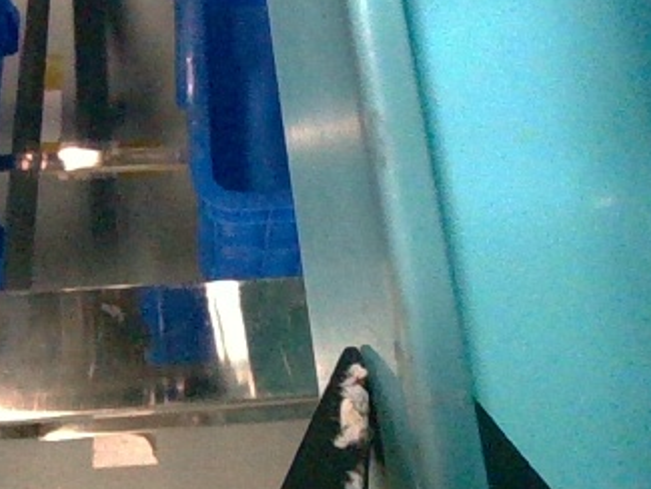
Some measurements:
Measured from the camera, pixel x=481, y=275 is 161 millimeters away.
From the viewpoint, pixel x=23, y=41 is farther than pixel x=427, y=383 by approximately 651 millimeters.
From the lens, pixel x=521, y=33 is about 171 millimeters away.
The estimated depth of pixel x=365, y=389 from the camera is 86 millimeters.
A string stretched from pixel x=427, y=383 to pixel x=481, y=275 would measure 95 millimeters.
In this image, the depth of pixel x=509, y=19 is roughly 171 millimeters.
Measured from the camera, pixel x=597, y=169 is 170 millimeters away.
